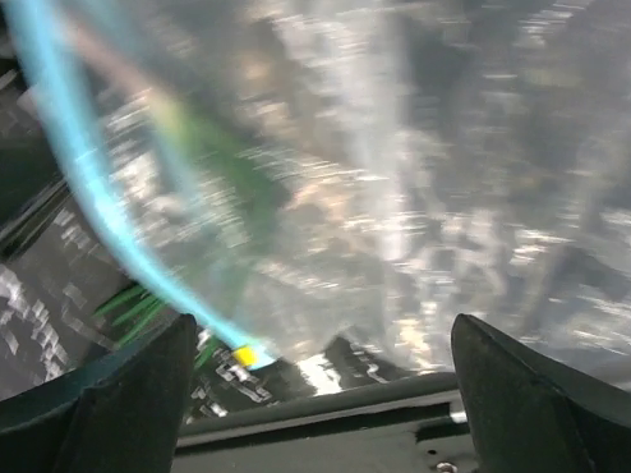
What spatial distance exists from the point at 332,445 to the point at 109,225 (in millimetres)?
265

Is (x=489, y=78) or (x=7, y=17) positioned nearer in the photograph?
(x=489, y=78)

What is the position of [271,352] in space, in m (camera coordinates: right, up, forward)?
(-0.030, -0.079, 0.341)

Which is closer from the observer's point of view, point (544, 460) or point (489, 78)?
point (544, 460)

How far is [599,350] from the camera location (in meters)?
0.28

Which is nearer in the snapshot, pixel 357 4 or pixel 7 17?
pixel 357 4

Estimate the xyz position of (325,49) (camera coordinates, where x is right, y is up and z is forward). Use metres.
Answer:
(0.004, 0.082, 0.224)

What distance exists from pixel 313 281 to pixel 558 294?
0.14 m

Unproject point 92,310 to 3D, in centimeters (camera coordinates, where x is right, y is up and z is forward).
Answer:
(-16.0, -5.3, 35.9)

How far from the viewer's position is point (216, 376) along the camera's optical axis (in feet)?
1.22

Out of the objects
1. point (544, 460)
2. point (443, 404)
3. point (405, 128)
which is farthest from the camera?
point (443, 404)

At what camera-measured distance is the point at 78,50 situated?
0.25 meters

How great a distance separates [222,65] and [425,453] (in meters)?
0.30

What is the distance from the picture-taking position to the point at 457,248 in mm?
266

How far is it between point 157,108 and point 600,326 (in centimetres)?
26.8

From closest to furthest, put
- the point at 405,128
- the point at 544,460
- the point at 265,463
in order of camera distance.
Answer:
1. the point at 544,460
2. the point at 405,128
3. the point at 265,463

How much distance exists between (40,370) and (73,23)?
30.0 cm

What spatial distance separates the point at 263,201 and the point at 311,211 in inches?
1.05

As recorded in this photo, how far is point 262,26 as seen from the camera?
0.22 meters

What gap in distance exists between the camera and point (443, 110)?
8.94 inches

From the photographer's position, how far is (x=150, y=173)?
0.922ft

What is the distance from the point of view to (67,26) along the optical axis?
24.3 centimetres

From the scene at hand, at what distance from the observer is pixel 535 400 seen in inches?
3.45
